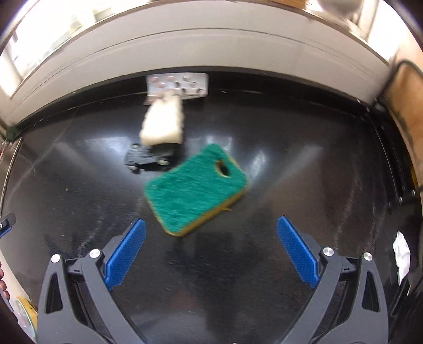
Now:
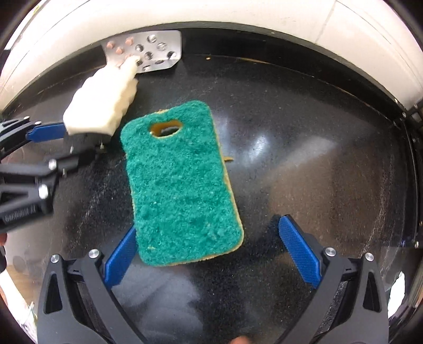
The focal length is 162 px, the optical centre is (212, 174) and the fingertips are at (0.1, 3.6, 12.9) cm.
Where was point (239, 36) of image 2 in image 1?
[244, 76]
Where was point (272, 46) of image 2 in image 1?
[265, 81]
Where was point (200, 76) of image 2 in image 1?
[218, 105]
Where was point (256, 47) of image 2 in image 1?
[255, 82]
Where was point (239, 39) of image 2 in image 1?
[243, 78]
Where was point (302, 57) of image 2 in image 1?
[284, 86]
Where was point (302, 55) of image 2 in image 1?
[284, 85]
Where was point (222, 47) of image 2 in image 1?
[233, 84]
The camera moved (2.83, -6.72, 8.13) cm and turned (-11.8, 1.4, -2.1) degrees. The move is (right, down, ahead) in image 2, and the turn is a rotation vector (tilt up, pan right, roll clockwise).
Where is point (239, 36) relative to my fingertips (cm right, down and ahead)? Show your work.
Match in image 1: (244, 76)
Lens distortion: large, but it has little effect on this depth
Corrected for the turn = (244, 76) rotated by (11.8, -1.4, 2.1) degrees = (250, 25)
Shift in x = 250 - 239 = 11 px
Pixels from centre = 250 - 212 = 38 px
Depth = (focal length × move right - pixels from centre × move ahead) / shift = (162 × 2.83 - 38 × 8.13) / 11 = (458.46 - 308.94) / 11 = 149.52 / 11 = 13.6 cm
Right of the camera ≈ 3.1 cm
Down from the camera ≈ -16.0 cm
Offset = (right, down, depth) - fingertips = (3.1, -16.0, 13.6) - (0.1, 3.6, 12.9) = (3.0, -19.6, 0.7) cm
Between the fingers? no
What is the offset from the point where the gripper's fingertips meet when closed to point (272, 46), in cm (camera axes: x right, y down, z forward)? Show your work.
Match in image 1: (265, 81)
Lens distortion: too large to triangulate
Depth by eye ≈ 13.0 cm
Right of the camera ≈ 6.6 cm
Down from the camera ≈ -14.2 cm
Offset = (right, down, depth) - fingertips = (6.6, -14.2, 13.0) - (0.1, 3.6, 12.9) = (6.5, -17.8, 0.1) cm
Between the fingers? no
